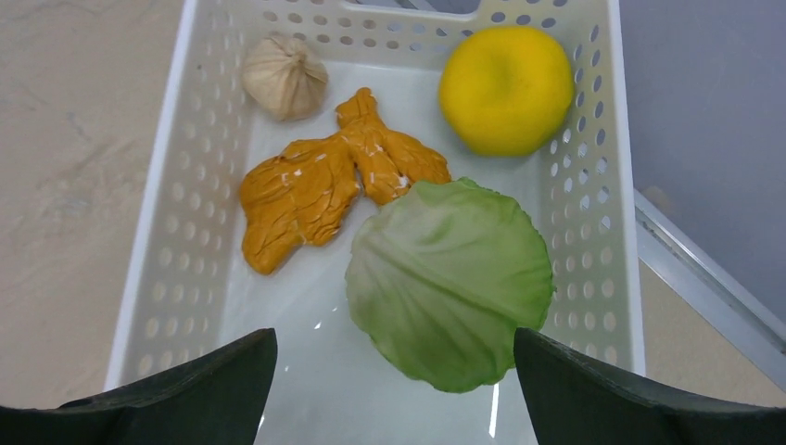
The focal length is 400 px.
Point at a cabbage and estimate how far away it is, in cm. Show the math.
Pixel: (449, 271)
Edge pixels: (377, 348), (529, 217)
Apparent size = √((529 - 377)² + (348 - 217)²) = 201 px
Real size ≈ 9.0 cm
Depth = focal length · real size / apparent size = 400 · 9.0 / 201 = 17.9 cm
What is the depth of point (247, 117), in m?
0.246
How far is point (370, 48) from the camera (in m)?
0.257
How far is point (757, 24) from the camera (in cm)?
19.0
